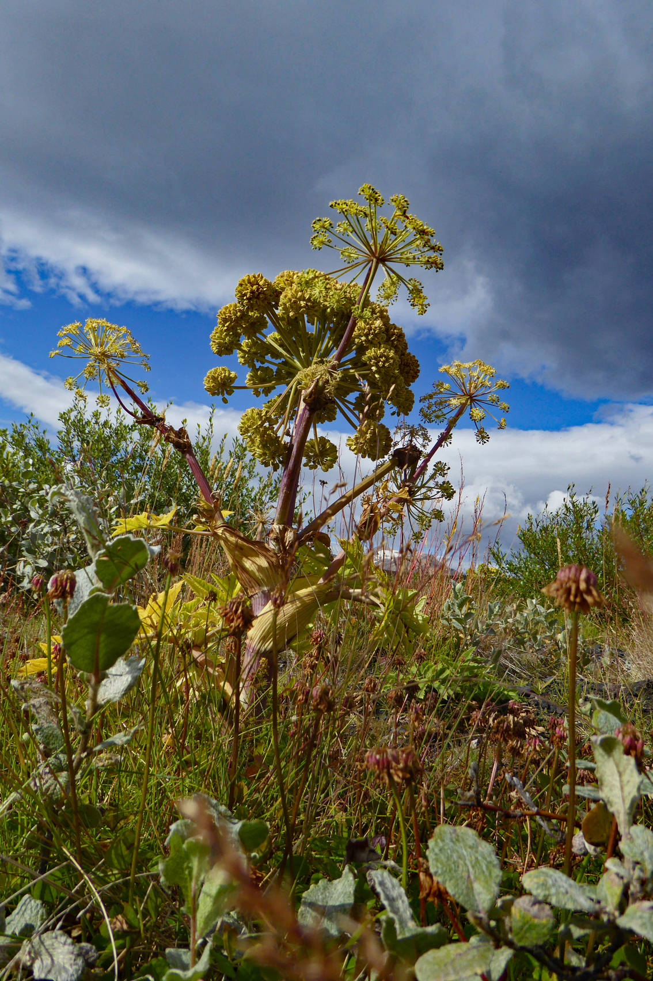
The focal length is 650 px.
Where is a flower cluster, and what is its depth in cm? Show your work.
Pixel: (308, 363)
Edge pixels: (224, 306), (403, 414)
Apparent span = sqrt((403 - 224)**2 + (414 - 306)**2) = 209 px
Physical span ~ 18.6 cm
Depth = focal length * physical span / apparent span = 650 * 18.6 / 209 = 57.8 cm
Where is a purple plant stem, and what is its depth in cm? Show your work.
Pixel: (307, 422)
Edge pixels: (274, 522), (372, 263)
Apparent span = sqrt((372 - 274)**2 + (522 - 263)**2) = 277 px
Physical span ~ 23.1 cm
Depth = focal length * physical span / apparent span = 650 * 23.1 / 277 = 54.2 cm
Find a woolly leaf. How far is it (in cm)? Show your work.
Pixel: (617, 780)
Edge pixels: (606, 736), (626, 837)
Apparent span = sqrt((626 - 606)**2 + (837 - 736)**2) = 103 px
Physical span ~ 3.6 cm
Depth = focal length * physical span / apparent span = 650 * 3.6 / 103 = 22.7 cm
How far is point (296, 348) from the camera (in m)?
0.610
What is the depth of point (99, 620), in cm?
25.8
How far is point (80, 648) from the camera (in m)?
0.259
